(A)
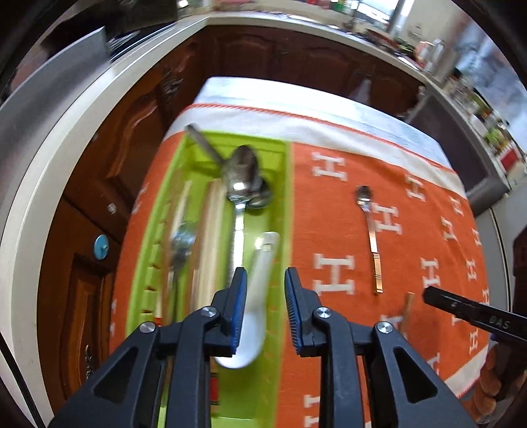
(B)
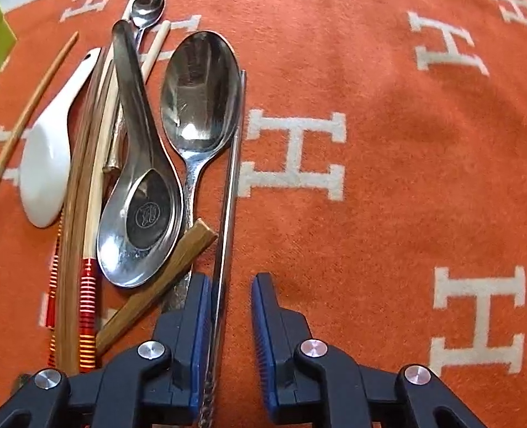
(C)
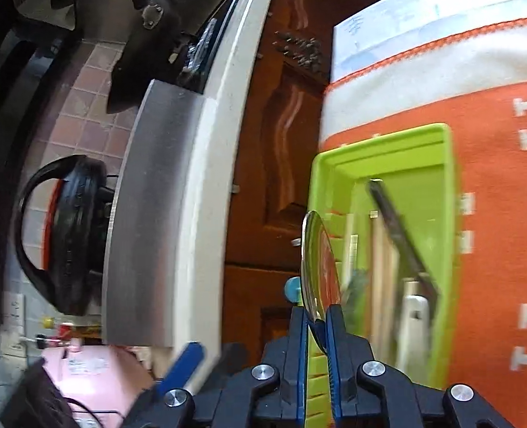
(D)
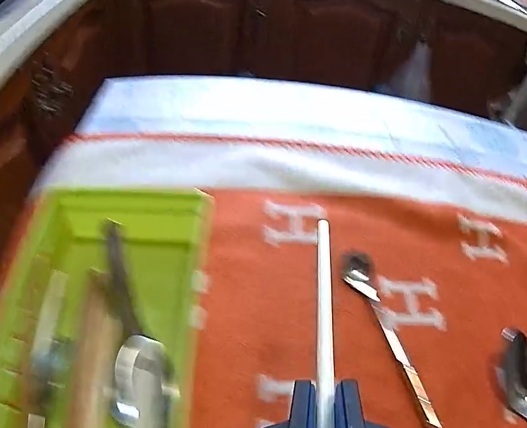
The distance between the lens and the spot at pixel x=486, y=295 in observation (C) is 13.7 cm.
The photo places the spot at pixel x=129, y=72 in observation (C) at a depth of 51.4 cm.
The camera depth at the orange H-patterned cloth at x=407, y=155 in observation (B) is 14.3 cm.
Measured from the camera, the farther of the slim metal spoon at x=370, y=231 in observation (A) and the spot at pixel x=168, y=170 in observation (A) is the slim metal spoon at x=370, y=231 in observation (A).
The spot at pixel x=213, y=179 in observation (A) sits 22.9 cm from the camera.
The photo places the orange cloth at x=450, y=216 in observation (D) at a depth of 34.2 cm.
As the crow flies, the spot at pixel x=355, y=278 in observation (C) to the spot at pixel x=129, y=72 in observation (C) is 59.5 cm.
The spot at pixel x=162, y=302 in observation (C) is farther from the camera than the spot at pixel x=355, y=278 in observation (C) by 9.2 cm.
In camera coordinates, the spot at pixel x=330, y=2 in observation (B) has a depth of 18.0 cm.
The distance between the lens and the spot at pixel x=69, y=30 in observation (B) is 20.2 cm.
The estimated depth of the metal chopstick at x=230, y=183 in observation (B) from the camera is 14.4 cm.
